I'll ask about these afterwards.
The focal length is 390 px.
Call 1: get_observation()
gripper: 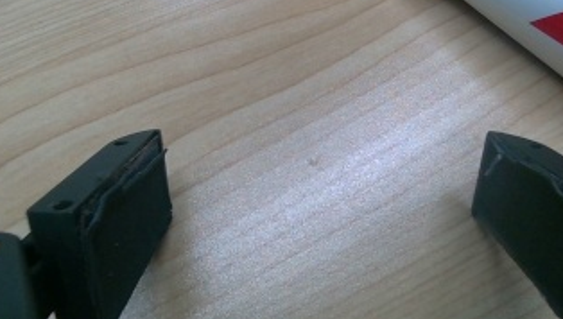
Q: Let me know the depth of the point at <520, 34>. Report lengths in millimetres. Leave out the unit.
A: 116
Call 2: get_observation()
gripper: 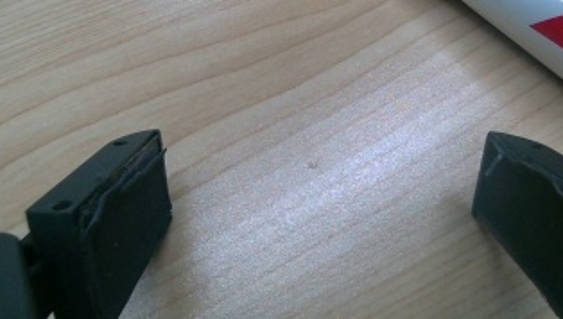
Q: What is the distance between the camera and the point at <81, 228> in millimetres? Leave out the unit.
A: 63
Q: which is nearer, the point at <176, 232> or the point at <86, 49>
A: point at <176, 232>
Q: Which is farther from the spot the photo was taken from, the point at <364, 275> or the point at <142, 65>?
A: point at <142, 65>
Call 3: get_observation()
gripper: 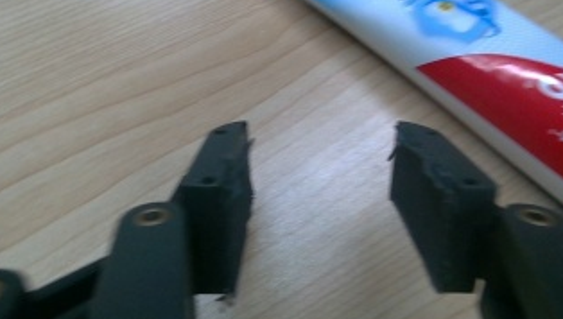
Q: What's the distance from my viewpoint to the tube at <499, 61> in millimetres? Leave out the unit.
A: 117
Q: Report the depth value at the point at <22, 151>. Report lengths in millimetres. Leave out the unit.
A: 136
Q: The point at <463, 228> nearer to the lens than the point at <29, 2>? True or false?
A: True
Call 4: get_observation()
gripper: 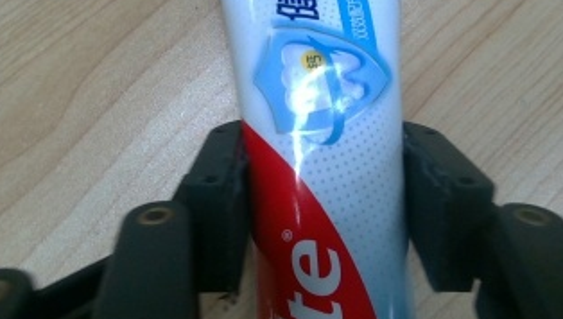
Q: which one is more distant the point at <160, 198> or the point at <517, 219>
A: point at <160, 198>
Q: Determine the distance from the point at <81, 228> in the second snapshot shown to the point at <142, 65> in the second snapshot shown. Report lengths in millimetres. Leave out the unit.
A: 75
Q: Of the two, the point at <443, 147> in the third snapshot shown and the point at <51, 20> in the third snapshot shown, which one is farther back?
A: point at <51, 20> in the third snapshot shown
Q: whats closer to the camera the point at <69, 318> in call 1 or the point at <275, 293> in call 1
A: point at <69, 318> in call 1
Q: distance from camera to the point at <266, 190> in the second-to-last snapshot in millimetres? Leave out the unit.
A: 130
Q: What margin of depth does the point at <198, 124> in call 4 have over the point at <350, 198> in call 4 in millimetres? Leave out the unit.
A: 36
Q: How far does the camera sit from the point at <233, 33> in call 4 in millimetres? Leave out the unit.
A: 89
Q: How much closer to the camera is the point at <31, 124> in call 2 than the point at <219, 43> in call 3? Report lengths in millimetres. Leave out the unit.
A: 39
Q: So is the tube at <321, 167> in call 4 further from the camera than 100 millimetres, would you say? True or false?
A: False
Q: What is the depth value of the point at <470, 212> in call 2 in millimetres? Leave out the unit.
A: 103
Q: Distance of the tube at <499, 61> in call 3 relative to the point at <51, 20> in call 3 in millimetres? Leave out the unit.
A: 168
